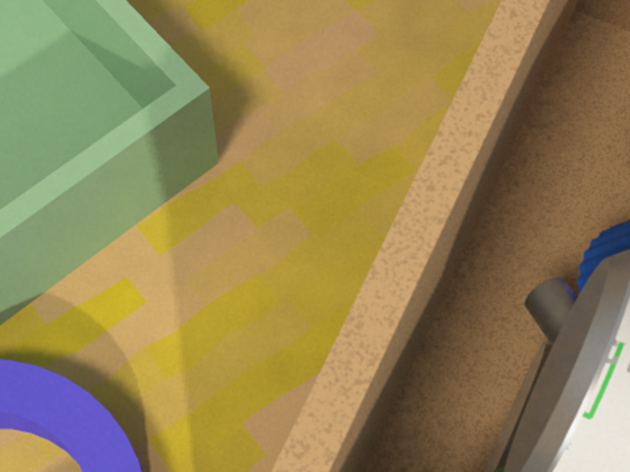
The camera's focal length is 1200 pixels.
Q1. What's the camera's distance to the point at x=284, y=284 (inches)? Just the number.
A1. 16.8

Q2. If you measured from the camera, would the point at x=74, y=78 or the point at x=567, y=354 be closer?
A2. point at x=567, y=354

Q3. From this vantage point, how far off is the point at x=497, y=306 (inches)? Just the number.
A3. 16.6

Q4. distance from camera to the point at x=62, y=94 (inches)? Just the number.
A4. 17.8

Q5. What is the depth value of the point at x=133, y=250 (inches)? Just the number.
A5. 17.0

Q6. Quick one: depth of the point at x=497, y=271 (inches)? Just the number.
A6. 16.8

